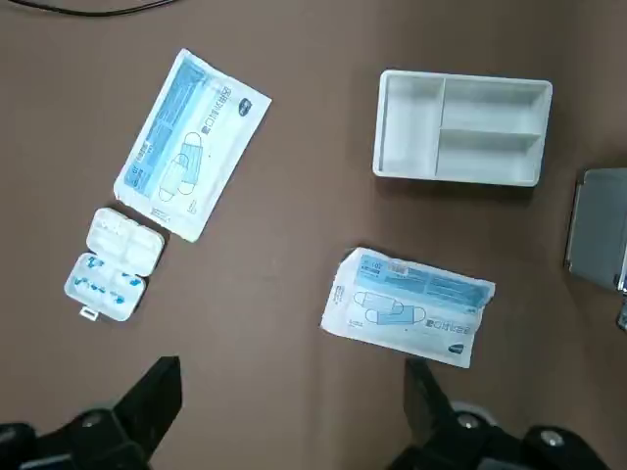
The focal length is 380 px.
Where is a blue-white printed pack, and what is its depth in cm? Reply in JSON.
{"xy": [206, 117], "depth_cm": 55.3}
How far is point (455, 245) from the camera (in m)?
0.583
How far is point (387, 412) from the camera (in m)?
0.627
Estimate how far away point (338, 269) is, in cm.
58.4
